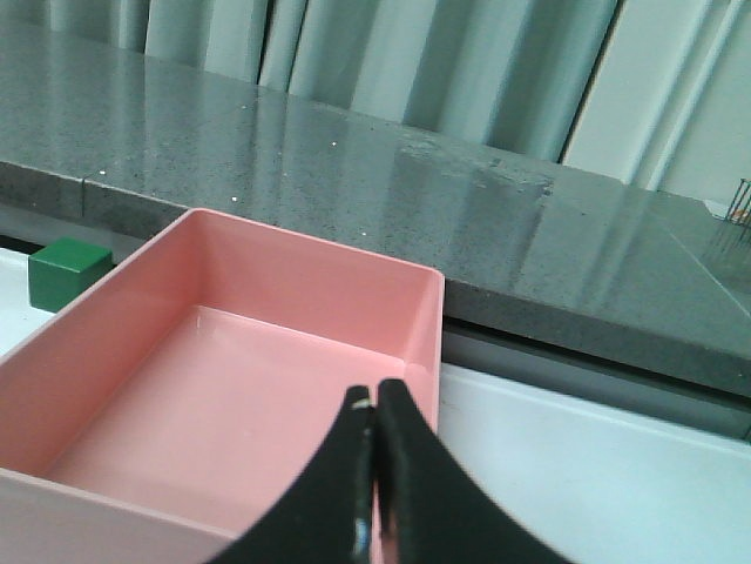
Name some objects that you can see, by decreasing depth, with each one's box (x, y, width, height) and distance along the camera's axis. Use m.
- green block: [28, 237, 85, 76]; 0.499 m
- pink plastic bin: [0, 209, 444, 328]; 0.473 m

